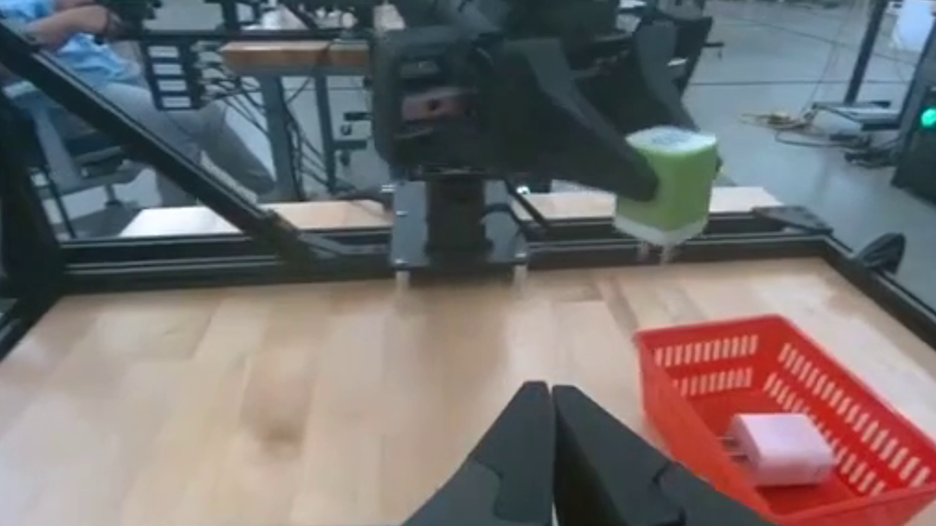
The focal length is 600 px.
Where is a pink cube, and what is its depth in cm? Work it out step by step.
Pixel: (781, 447)
Endpoints: (780, 413), (780, 486)
Size in pixels = 486 - 413 = 73 px
Real size ≈ 4.5 cm
Distance from the camera = focal length × real size / size in pixels = 600 × 4.5 / 73 = 37.0 cm
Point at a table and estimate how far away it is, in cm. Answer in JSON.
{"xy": [527, 330], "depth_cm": 49.6}
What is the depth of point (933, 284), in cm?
257.4
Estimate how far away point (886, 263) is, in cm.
57.7
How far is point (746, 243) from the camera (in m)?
0.61
